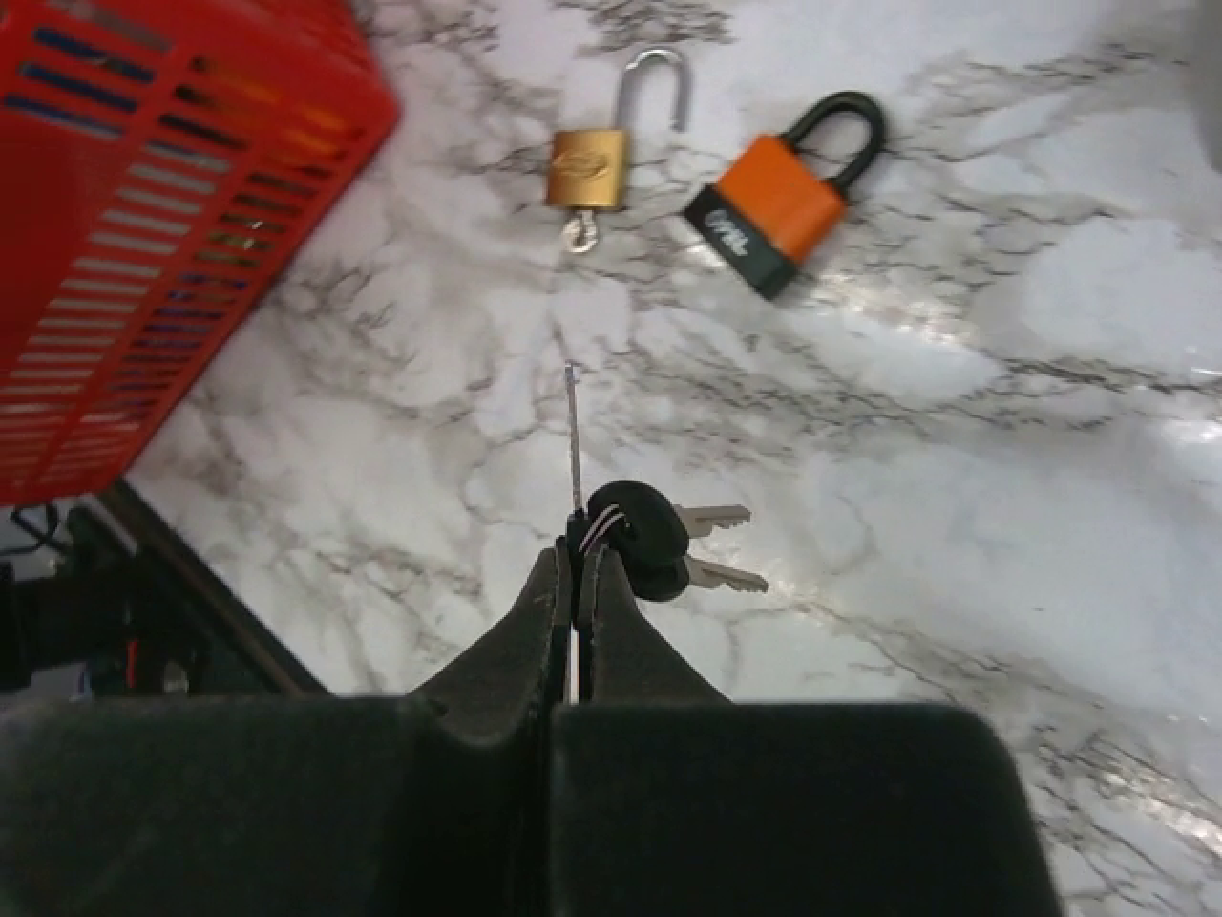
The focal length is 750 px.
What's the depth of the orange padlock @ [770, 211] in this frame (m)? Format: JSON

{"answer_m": 0.259}

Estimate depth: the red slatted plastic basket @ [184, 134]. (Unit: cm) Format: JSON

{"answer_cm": 31.6}

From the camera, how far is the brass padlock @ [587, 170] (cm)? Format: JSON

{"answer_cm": 31.2}

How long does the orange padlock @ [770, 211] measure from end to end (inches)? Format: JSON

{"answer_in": 2.8}

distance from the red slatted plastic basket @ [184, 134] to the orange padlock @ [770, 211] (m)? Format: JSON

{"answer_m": 0.250}

